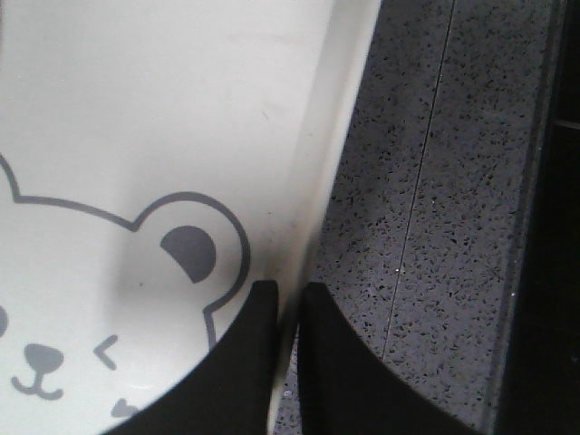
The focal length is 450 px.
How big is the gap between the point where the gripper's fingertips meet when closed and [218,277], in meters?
0.025

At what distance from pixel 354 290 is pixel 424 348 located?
46 millimetres

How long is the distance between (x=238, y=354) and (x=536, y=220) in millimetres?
214

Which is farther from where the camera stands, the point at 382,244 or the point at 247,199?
the point at 382,244

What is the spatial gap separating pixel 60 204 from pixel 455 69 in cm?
21.7

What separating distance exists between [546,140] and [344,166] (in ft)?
0.359

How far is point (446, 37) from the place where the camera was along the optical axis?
0.855 ft

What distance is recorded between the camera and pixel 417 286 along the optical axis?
0.795 feet

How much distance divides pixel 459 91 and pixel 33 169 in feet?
0.710

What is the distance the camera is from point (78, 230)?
0.438 feet

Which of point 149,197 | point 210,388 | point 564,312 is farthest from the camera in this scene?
point 564,312

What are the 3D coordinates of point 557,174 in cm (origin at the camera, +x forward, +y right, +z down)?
(24.3, 14.4, -1.5)

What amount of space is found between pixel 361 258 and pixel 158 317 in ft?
0.449

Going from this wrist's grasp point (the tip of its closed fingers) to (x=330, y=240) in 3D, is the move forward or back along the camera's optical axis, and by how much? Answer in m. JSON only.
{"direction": "forward", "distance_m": 0.128}

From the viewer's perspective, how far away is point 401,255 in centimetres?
24.5

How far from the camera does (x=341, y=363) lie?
0.259 feet

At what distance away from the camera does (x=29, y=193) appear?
5.25 inches

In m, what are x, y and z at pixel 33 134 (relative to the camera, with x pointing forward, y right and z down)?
(0.133, -0.075, -0.020)

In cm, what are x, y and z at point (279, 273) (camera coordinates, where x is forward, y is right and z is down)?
(13.2, -0.3, 2.1)

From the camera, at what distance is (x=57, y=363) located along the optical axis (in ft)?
0.443

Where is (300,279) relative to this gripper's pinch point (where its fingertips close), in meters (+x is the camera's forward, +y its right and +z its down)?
(0.003, 0.003, -0.009)

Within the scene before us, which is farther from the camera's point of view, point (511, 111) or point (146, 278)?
point (511, 111)

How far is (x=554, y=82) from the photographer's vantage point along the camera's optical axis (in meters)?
0.252

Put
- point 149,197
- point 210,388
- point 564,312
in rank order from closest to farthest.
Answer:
point 210,388
point 149,197
point 564,312

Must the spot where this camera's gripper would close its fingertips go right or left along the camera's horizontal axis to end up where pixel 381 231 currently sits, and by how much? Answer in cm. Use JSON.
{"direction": "right", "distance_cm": 5.1}

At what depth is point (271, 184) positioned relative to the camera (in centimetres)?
13.4

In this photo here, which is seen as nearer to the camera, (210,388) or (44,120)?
(210,388)
